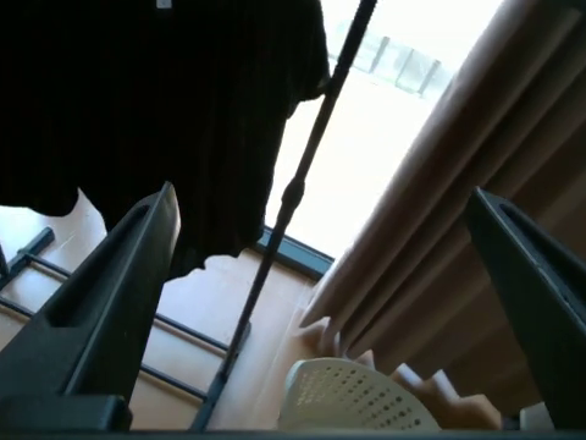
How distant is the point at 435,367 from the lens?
1337mm

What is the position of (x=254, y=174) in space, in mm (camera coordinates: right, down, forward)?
(-83, -100, 858)

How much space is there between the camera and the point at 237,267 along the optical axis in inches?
58.95

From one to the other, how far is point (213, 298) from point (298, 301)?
1.091 feet

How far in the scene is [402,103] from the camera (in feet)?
3.611

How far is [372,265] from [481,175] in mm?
421

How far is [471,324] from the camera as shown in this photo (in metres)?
1.174

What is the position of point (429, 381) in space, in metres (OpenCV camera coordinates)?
(0.508, 0.603, 1.454)

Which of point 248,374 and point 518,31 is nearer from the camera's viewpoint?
point 518,31

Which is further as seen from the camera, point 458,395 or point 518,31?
point 458,395

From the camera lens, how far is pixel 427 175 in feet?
3.108

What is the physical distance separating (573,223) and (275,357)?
3.156ft

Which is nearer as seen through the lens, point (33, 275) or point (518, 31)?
point (518, 31)

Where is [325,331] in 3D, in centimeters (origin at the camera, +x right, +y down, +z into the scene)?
(11.9, 40.7, 143.2)

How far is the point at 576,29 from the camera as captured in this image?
2.282 feet

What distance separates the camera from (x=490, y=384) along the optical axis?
1352 mm

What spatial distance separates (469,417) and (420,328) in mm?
501

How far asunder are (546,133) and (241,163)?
0.624 metres

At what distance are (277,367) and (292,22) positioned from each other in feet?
3.499

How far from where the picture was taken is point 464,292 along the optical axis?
1.076 metres

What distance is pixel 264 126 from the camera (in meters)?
0.783
